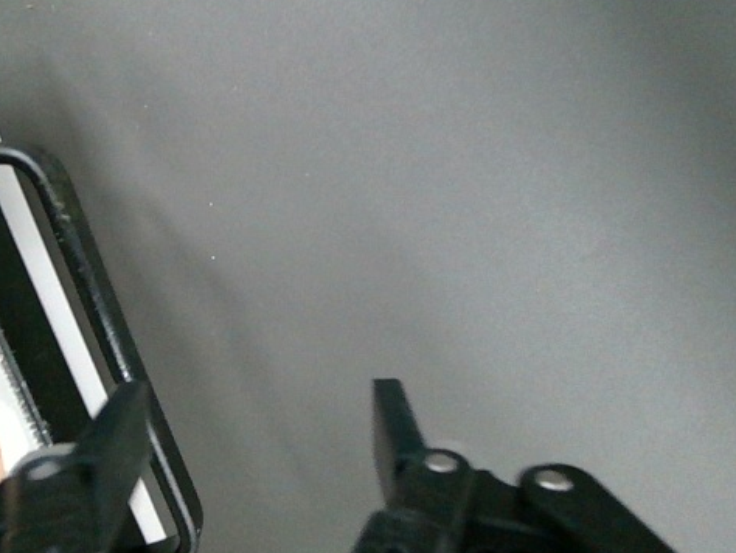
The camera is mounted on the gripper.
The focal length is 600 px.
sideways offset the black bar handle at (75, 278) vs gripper 62 mm left
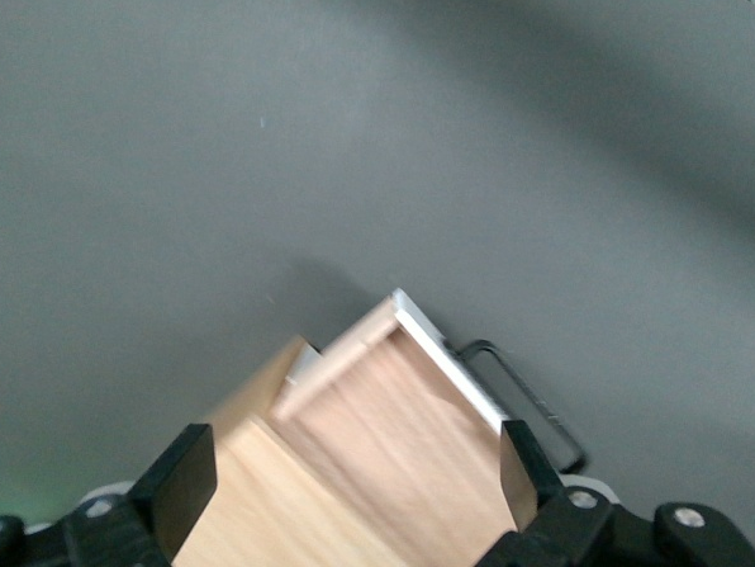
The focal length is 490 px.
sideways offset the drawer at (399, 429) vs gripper 19 mm right
